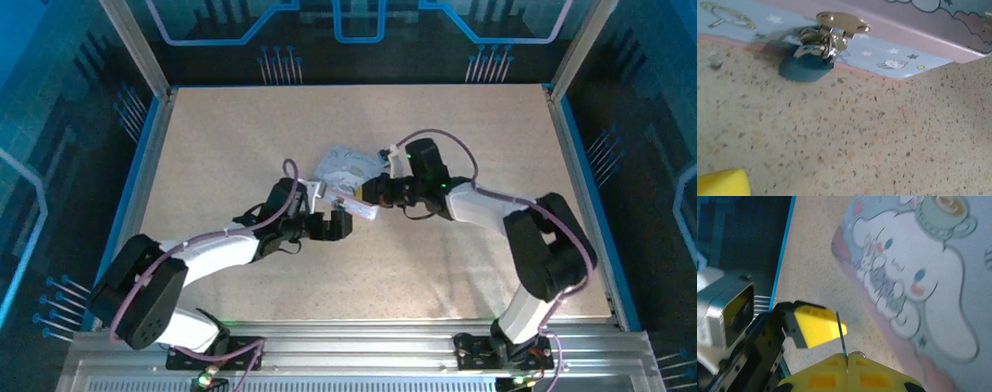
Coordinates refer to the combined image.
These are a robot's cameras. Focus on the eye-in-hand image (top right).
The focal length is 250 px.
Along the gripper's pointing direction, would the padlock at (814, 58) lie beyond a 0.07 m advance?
Nope.
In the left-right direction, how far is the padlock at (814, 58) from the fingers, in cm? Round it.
3 cm to the left.
